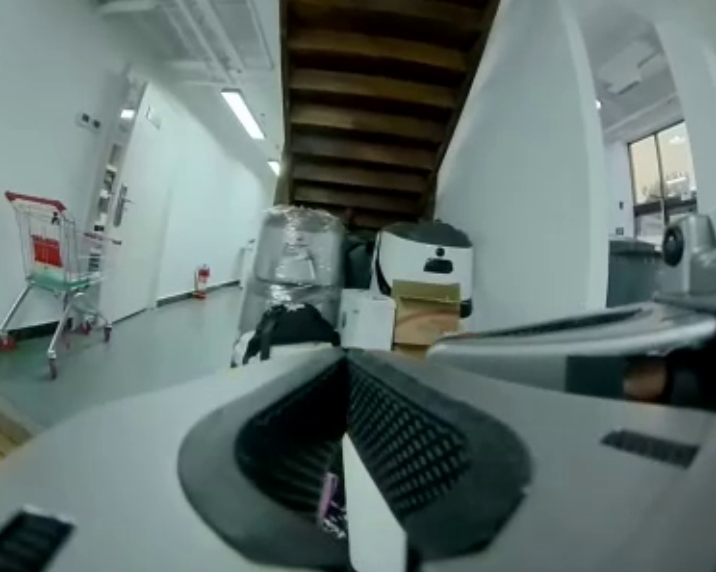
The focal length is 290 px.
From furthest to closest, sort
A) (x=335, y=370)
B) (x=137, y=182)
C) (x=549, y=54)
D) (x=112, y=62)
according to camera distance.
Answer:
(x=137, y=182) > (x=112, y=62) > (x=549, y=54) > (x=335, y=370)

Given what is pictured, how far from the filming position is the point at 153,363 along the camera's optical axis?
1696 mm

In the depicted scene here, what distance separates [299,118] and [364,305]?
57.26 inches

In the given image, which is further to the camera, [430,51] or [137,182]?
[137,182]

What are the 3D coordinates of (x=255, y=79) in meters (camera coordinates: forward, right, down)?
(2.288, -1.040, -2.002)

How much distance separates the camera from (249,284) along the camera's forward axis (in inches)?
62.75

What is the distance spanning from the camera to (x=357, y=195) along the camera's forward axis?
253.7cm

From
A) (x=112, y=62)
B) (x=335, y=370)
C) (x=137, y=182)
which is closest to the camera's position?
(x=335, y=370)

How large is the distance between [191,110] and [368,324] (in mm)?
2997

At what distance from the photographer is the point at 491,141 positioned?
1569 mm

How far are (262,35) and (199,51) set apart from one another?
0.635 meters

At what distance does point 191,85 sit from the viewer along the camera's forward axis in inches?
90.95

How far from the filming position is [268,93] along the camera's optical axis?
8.402 ft

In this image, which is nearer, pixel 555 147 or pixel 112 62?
pixel 555 147

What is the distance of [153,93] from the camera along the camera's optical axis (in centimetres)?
170.3

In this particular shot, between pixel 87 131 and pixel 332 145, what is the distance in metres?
1.828

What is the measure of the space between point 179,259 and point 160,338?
1316mm

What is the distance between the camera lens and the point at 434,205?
2618 mm

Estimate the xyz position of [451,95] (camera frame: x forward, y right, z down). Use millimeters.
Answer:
(1632, 659, -1255)

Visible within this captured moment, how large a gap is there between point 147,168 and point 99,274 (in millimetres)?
1012

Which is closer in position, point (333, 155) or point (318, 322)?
point (318, 322)

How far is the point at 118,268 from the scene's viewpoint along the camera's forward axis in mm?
1954

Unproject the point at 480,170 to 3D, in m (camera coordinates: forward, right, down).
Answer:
(1.740, 0.826, -0.732)
